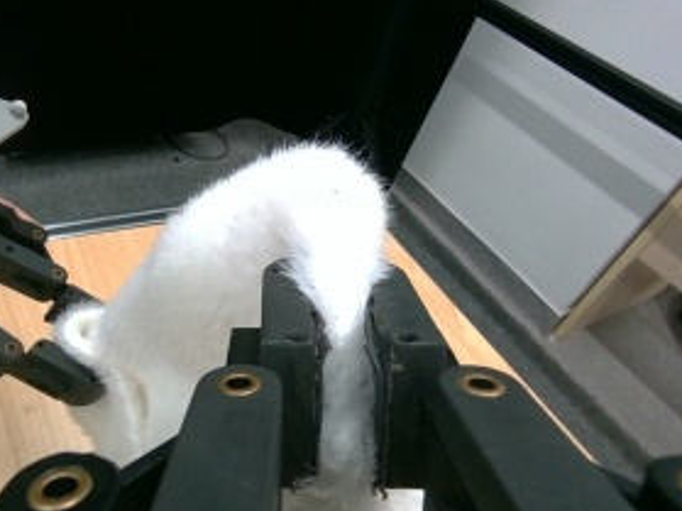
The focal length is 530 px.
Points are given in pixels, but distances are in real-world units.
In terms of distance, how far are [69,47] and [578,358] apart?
61.25 inches

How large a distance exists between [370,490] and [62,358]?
0.590 feet

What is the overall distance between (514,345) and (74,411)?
1355mm

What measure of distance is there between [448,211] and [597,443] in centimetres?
77.2

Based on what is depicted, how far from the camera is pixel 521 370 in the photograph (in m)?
1.391

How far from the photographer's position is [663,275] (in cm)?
130.8

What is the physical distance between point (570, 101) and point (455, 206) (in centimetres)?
45.9

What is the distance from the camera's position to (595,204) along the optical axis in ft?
4.507

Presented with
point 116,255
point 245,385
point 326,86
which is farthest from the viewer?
point 326,86

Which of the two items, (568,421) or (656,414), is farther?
(656,414)

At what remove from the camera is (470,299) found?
1581 mm

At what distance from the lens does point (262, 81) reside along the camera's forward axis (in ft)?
5.447

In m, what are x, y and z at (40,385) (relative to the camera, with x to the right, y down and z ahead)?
(-0.131, 0.057, 0.218)

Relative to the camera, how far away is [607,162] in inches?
52.41

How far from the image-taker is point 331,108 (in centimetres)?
167.0

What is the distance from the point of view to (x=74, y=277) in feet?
1.421

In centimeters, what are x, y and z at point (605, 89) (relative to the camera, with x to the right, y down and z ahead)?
(46.9, -29.8, 100.9)

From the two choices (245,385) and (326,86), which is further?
(326,86)

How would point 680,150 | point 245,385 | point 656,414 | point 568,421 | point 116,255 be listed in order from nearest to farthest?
point 245,385 → point 116,255 → point 680,150 → point 568,421 → point 656,414

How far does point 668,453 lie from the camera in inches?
52.63

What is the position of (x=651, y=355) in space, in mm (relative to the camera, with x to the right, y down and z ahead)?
(878, 287, 1602)

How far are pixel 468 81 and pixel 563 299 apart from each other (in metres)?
0.669

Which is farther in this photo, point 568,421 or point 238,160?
point 238,160
